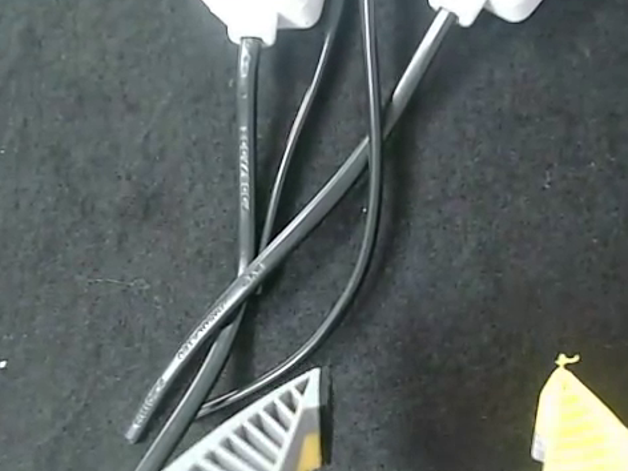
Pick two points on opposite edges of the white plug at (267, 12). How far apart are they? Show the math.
True size ~ 2.7 cm
Edges: (213, 12), (321, 12)
Apparent size = 321 - 213 = 108 px
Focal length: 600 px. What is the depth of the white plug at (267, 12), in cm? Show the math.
Distance = focal length * true size / apparent size = 600 * 2.7 / 108 = 15.0 cm
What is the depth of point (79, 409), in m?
0.167
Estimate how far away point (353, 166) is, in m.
0.147
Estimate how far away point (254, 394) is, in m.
0.152
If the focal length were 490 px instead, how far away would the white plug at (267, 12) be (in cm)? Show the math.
Distance = focal length * true size / apparent size = 490 * 2.7 / 108 = 12.2 cm
